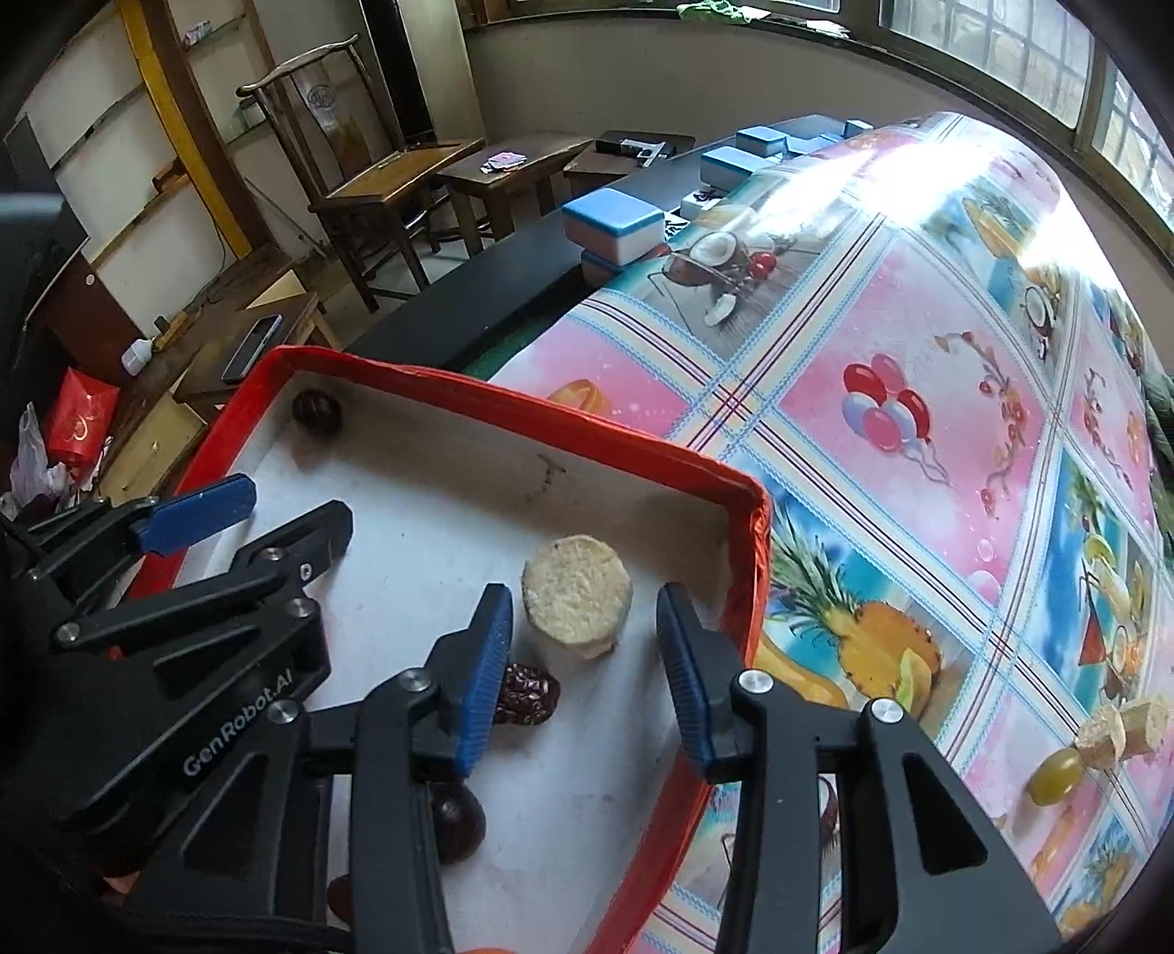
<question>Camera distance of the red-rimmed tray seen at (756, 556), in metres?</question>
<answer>About 0.109 metres.</answer>
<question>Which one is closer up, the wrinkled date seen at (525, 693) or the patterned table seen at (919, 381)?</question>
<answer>The nearer one is the wrinkled date.</answer>
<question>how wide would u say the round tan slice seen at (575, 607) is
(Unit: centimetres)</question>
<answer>Looks like 3.0 centimetres.</answer>
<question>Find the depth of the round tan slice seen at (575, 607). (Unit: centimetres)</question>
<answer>11.3 centimetres from the camera.</answer>
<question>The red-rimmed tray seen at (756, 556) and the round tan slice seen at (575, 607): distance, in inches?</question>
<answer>Estimated: 1.9 inches.</answer>
